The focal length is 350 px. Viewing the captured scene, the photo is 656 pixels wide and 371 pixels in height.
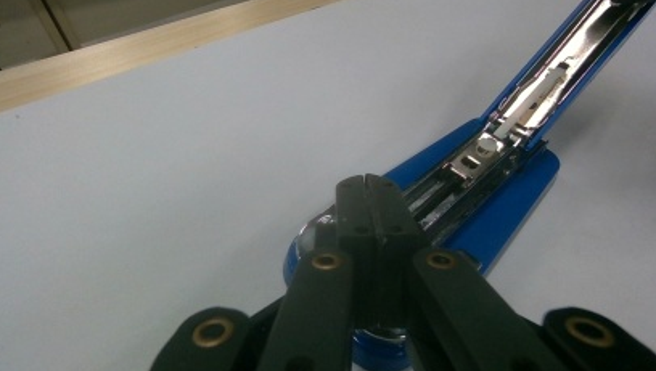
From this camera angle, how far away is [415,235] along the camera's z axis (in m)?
0.078

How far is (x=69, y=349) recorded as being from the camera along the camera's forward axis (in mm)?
111

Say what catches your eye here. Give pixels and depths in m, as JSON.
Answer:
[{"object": "metal staple channel", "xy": [471, 161], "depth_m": 0.130}]

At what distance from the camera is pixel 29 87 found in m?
0.245

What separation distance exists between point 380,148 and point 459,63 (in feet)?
0.362

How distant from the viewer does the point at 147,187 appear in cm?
15.8

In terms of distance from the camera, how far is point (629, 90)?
223 mm

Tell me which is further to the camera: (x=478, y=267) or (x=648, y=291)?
(x=648, y=291)

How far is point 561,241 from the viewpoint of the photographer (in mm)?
143

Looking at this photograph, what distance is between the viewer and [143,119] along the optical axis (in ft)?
0.622

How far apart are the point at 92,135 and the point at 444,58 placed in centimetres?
22.3

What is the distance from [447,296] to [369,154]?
120 mm

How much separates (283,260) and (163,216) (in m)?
0.057

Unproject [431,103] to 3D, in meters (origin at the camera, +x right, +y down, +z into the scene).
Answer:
(0.062, -0.049, 0.208)

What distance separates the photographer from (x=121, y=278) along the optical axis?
12.7 centimetres

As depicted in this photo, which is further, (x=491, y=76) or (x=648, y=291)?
(x=491, y=76)

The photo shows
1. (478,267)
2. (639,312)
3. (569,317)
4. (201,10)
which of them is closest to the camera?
(569,317)

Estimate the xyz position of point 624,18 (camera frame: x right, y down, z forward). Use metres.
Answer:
(0.123, -0.069, 0.143)
